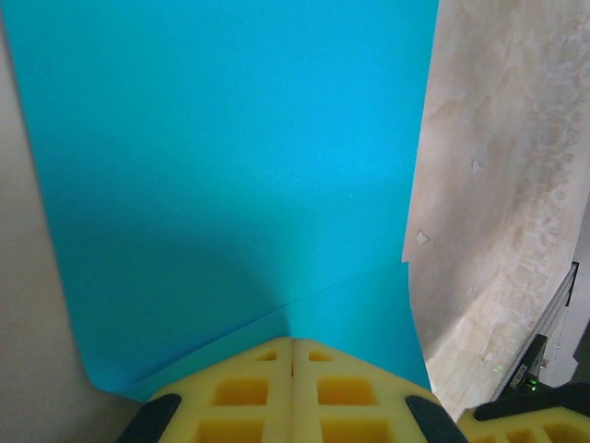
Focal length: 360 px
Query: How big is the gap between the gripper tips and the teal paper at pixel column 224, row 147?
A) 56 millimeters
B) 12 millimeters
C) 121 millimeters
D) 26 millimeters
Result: A)
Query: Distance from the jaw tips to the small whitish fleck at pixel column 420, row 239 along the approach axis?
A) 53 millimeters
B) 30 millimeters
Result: A)
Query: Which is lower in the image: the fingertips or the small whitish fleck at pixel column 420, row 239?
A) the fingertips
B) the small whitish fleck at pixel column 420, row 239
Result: A)
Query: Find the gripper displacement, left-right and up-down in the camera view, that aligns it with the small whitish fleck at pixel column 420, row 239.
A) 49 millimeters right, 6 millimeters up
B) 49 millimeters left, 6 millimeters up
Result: A)
